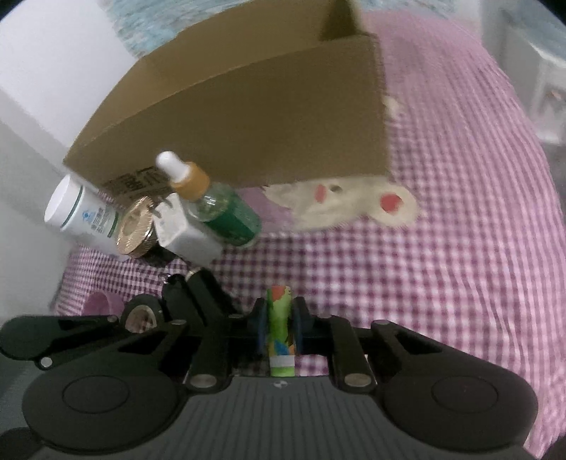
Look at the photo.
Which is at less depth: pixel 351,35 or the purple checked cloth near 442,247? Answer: purple checked cloth near 442,247
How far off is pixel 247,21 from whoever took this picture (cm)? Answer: 24.0
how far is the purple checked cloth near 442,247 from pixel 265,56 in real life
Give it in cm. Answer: 31.2
